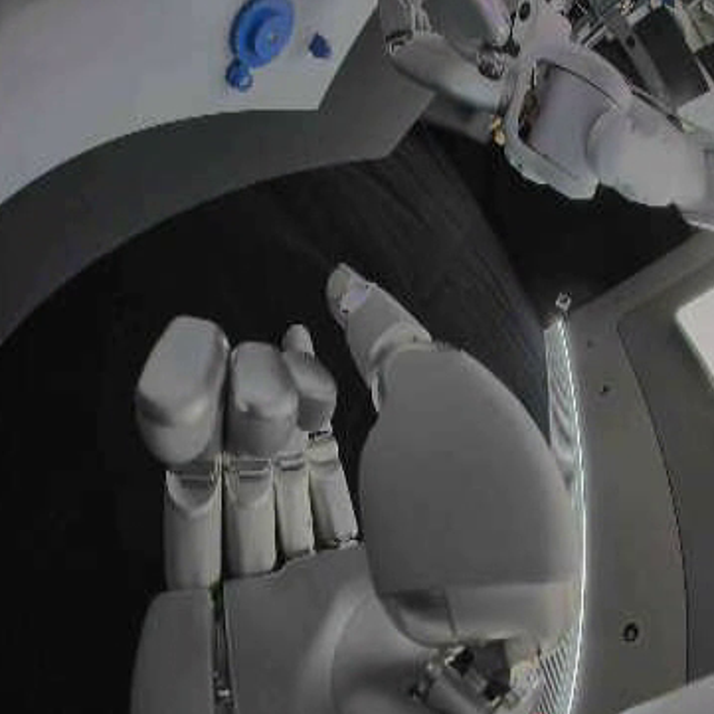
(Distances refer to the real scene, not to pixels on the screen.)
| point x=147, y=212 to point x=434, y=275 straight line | 1.31 m. |
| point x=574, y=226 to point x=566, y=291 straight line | 0.58 m. |
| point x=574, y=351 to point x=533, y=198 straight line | 1.24 m. |
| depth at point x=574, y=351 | 2.09 m. |
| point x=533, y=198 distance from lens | 2.11 m. |
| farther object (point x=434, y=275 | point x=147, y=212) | Point x=434, y=275. |
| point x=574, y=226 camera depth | 2.10 m. |
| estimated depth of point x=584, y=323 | 2.19 m. |
